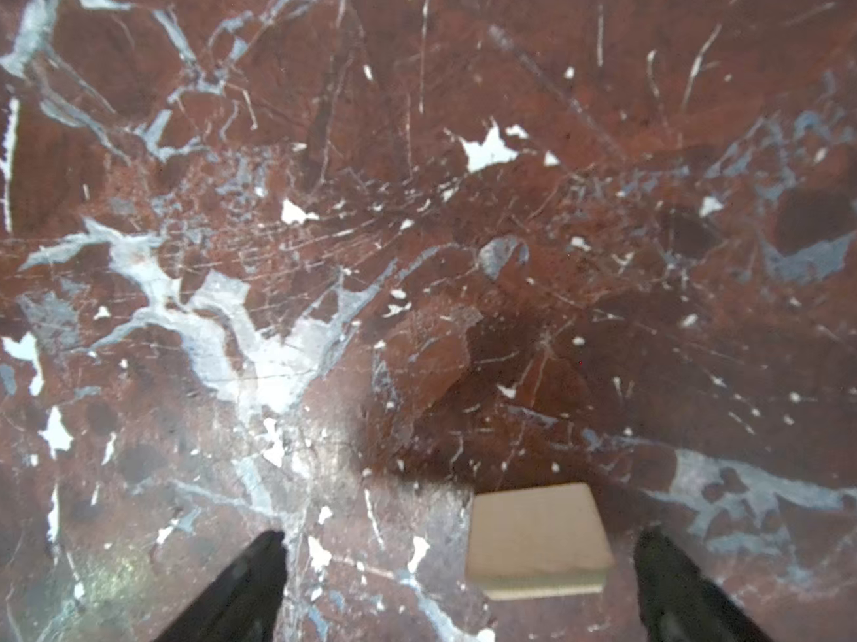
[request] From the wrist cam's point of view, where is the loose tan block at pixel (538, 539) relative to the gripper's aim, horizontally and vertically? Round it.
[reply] Right by 0.02 m, up by 0.00 m.
